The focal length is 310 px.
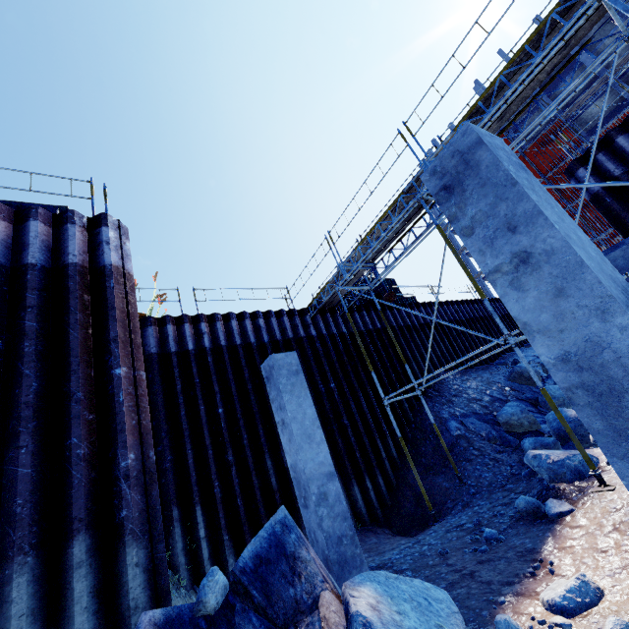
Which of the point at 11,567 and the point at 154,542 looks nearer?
the point at 11,567

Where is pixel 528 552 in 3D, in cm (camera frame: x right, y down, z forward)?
(323, 360, 475)

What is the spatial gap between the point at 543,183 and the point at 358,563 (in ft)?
130

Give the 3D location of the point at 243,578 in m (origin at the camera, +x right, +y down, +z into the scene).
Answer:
(-0.67, 2.49, 2.96)

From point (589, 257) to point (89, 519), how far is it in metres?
5.74

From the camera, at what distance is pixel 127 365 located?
4898mm

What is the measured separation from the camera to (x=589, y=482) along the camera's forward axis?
5.75m

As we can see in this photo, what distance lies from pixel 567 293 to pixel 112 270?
6273 millimetres

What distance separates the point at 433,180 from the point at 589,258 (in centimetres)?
148

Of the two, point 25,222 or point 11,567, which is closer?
point 11,567

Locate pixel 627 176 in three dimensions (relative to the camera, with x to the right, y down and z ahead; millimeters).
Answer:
(8678, -3828, 8719)

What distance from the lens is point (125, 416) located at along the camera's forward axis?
14.7ft

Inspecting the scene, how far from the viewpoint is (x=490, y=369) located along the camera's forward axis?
15414 millimetres

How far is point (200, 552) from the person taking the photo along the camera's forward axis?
723 cm

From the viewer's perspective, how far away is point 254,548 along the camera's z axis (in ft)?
10.8

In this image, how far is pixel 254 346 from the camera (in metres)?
10.6

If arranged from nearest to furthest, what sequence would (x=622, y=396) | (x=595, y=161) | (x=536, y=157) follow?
(x=622, y=396)
(x=595, y=161)
(x=536, y=157)

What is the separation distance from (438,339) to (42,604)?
50.0 ft

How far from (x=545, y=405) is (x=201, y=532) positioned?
464 inches

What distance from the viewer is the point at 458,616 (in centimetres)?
303

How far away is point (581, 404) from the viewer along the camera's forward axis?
223 centimetres

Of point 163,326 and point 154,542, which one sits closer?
point 154,542

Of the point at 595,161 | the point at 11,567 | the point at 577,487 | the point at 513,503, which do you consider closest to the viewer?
the point at 11,567
